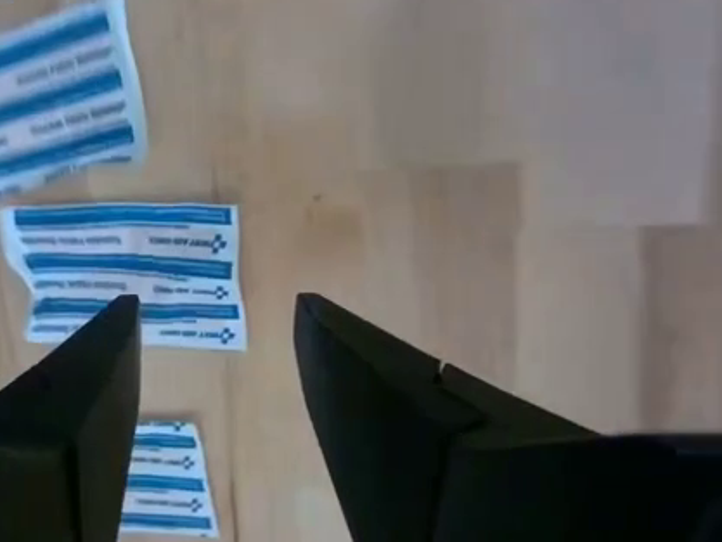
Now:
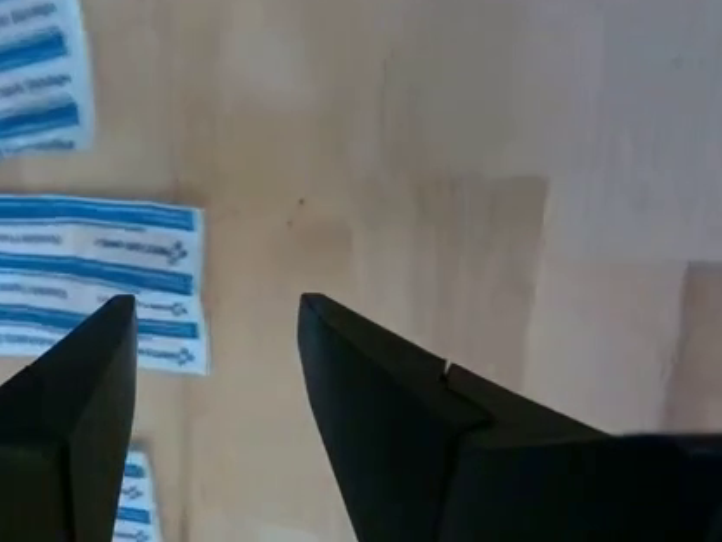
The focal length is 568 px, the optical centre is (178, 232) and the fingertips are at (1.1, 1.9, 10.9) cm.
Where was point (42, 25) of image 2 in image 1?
[101, 65]
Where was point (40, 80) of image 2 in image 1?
[101, 108]
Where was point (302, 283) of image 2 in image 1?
[321, 266]
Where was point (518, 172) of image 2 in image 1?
[495, 161]
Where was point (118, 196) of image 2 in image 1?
[167, 200]
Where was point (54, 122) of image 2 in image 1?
[113, 141]
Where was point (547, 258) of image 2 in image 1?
[527, 233]
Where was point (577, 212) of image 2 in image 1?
[547, 192]
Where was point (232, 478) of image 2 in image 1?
[273, 446]
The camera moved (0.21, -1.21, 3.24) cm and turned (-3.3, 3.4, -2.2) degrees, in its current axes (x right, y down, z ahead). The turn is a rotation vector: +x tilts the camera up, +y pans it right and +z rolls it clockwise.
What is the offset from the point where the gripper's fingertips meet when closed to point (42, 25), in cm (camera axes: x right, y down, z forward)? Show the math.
Match in image 1: (101, 65)
Lens distortion: small
Corrected for the turn = (101, 65) rotated by (3.3, -3.4, 2.2) degrees = (72, 23)
Parallax in x = 72 - 42 = 30 px
Pixels from centre = 72 - 178 = -106 px
Depth = (focal length * move right - pixels from centre * move ahead) / parallax = (568 * 0.21 - (-106) * 3.24) / 30 = (119.28 - (-343.44)) / 30 = 462.72 / 30 = 15.4 cm
Right of the camera = (x - centre x) * depth / focal length = (42 - 178) * 15.4 / 568 = -3.7 cm
Down from the camera = (y - centre y) * depth / focal length = (25 - 232) * 15.4 / 568 = -5.6 cm
From the fingertips = (right, down, depth) - fingertips = (-3.7, -5.6, 15.4) - (1.1, 1.9, 10.9) = (-4.8, -7.5, 4.5) cm
Between the fingers? no
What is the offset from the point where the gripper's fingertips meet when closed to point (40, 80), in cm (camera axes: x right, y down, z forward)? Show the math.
Match in image 1: (101, 108)
Lens distortion: small
Corrected for the turn = (101, 108) rotated by (3.3, -3.4, 2.2) degrees = (71, 68)
Parallax in x = 71 - 40 = 31 px
Pixels from centre = 71 - 178 = -107 px
Depth = (focal length * move right - pixels from centre * move ahead) / parallax = (568 * 0.21 - (-107) * 3.24) / 31 = (119.28 - (-346.68)) / 31 = 465.96 / 31 = 15.0 cm
Right of the camera = (x - centre x) * depth / focal length = (40 - 178) * 15.0 / 568 = -3.6 cm
Down from the camera = (y - centre y) * depth / focal length = (80 - 232) * 15.0 / 568 = -4.0 cm
From the fingertips = (right, down, depth) - fingertips = (-3.6, -4.0, 15.0) - (1.1, 1.9, 10.9) = (-4.7, -5.9, 4.1) cm
Between the fingers? no
